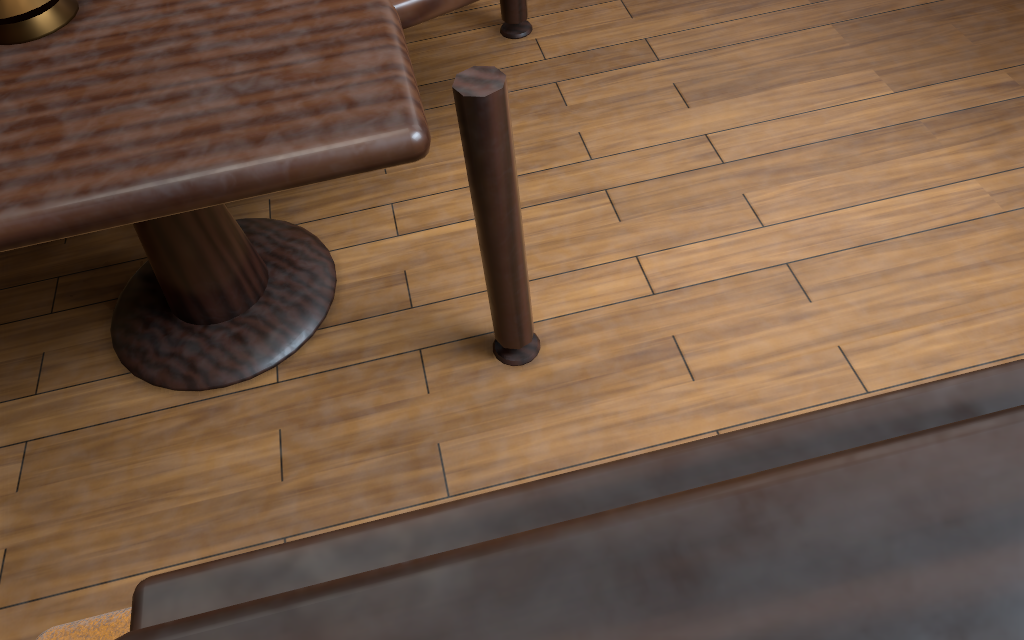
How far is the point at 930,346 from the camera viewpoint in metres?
1.74

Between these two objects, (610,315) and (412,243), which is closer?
(610,315)

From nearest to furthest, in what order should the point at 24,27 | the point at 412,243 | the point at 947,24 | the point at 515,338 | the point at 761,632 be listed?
the point at 761,632, the point at 24,27, the point at 515,338, the point at 412,243, the point at 947,24

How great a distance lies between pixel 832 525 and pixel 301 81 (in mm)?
1059

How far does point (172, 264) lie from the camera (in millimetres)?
1770

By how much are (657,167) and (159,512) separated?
1.49m

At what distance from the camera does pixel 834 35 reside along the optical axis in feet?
8.21

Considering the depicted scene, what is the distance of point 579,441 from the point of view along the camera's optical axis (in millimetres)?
1668

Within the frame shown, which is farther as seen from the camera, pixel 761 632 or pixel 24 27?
pixel 24 27

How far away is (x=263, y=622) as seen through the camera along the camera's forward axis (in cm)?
37.4

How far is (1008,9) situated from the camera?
250.8 centimetres

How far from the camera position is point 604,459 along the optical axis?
163.6 cm

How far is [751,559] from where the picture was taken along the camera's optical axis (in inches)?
14.66

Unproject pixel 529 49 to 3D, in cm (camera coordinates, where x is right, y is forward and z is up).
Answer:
(5.7, 260.5, 88.0)

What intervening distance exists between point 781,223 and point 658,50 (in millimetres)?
833

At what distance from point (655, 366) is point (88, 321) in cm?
140.4

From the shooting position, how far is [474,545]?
39.5cm

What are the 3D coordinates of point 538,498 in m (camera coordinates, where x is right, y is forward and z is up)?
(0.014, 0.434, -0.097)

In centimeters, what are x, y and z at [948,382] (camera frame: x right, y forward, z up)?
(25.0, 45.8, -3.6)

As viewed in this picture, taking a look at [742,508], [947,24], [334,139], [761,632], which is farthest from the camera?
[947,24]

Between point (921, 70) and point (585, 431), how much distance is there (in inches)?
62.02

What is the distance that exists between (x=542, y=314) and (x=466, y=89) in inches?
28.50

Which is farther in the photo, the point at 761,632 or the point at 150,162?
the point at 150,162
